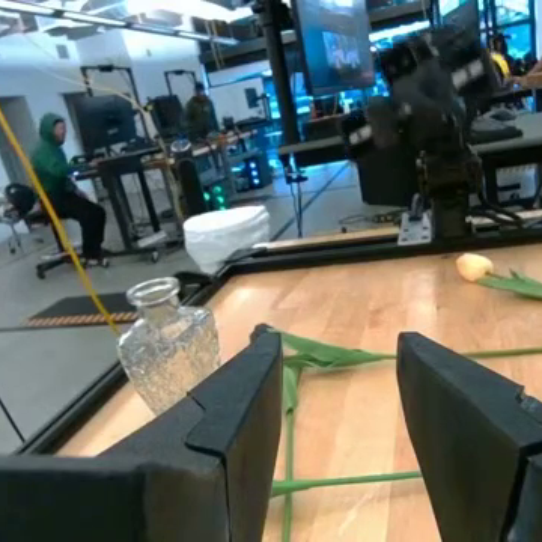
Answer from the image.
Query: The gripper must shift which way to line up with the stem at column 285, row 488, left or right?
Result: Left
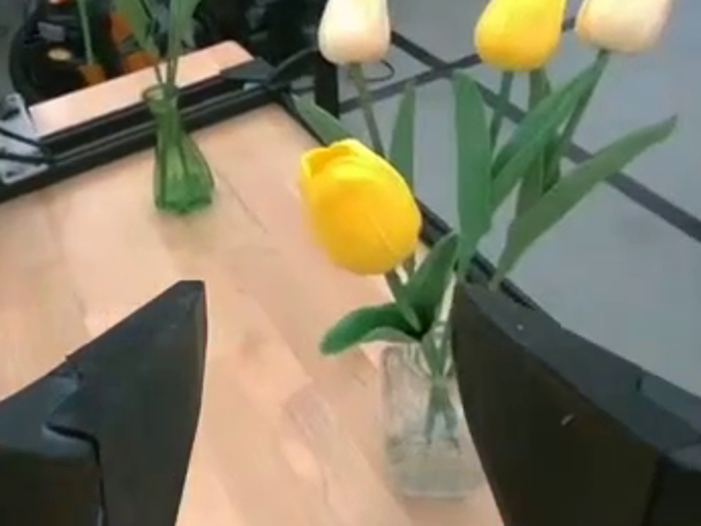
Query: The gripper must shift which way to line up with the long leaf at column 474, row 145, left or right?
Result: Right
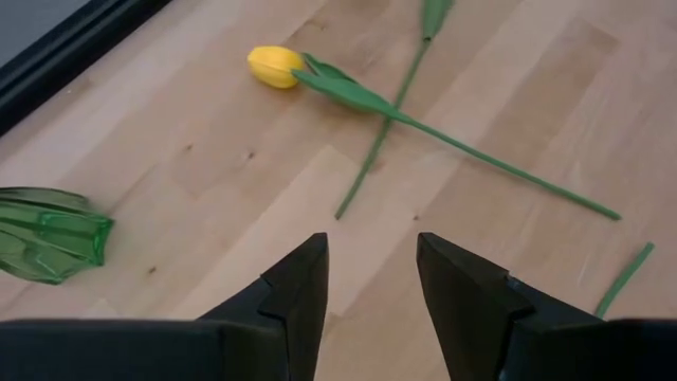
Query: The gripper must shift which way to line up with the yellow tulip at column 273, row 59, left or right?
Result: Left
